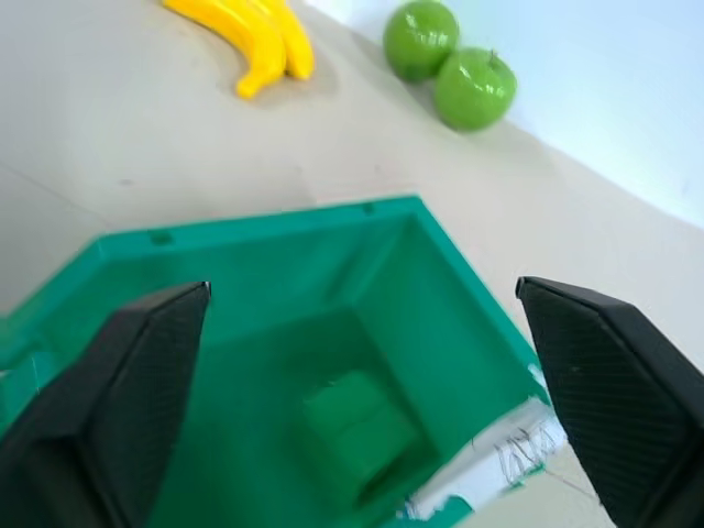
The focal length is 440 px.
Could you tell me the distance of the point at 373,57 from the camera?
0.478 metres

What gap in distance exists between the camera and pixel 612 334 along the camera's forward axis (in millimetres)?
69

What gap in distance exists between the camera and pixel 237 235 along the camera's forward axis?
162mm

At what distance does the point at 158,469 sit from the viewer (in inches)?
2.76

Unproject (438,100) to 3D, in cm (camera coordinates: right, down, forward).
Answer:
(9.3, -16.4, 43.7)

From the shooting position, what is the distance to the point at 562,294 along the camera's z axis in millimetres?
85

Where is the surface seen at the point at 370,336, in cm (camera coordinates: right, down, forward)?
(1.3, 4.0, 24.0)

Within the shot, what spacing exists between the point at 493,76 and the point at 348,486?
1.263 ft

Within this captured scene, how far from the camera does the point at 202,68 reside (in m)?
0.356

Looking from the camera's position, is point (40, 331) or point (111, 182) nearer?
point (40, 331)

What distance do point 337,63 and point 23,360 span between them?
1.317ft

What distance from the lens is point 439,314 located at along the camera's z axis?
0.211 meters

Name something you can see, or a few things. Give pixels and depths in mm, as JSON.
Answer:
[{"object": "green block", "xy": [359, 427], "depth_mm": 186}]

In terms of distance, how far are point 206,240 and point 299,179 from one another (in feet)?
0.552

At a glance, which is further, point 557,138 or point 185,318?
point 557,138

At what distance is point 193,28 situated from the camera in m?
0.387

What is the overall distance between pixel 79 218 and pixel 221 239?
0.125 metres

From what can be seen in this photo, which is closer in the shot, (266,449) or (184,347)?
(184,347)
